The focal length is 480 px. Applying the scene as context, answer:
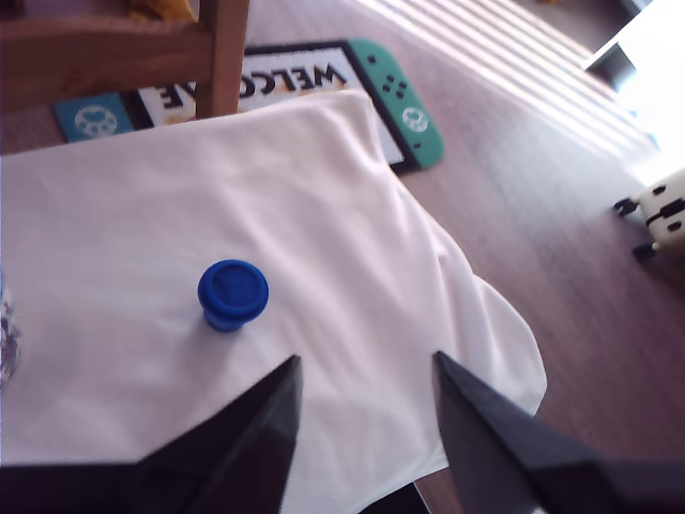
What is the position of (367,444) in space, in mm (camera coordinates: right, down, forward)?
(13, 112, 287)

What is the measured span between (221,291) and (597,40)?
6.344 ft

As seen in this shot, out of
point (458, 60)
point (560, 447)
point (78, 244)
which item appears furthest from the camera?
point (458, 60)

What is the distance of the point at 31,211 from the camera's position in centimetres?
27.3

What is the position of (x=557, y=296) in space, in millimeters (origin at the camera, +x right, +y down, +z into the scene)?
(458, 89, 1058)

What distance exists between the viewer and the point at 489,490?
0.090 metres

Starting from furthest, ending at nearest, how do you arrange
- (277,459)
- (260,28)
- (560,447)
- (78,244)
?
(260,28) > (78,244) > (277,459) > (560,447)

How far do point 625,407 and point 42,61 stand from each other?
1.117 metres

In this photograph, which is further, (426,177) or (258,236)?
(426,177)

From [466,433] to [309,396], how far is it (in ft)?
0.646

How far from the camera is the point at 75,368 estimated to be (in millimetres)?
246

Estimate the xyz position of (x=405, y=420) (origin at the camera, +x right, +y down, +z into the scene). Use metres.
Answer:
(0.037, 0.103, 0.303)

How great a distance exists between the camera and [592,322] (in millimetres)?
1069

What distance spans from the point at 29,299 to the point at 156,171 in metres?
0.108

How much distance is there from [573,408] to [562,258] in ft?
1.141

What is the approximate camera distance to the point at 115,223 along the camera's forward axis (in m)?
0.288

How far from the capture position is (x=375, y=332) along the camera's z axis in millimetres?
322

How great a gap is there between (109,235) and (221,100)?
6.78 inches

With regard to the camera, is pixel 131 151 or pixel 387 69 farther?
pixel 387 69

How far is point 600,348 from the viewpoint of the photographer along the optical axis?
3.421 ft

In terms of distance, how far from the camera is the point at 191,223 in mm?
307

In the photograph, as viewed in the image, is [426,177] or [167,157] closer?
[167,157]

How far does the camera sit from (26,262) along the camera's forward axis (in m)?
0.259
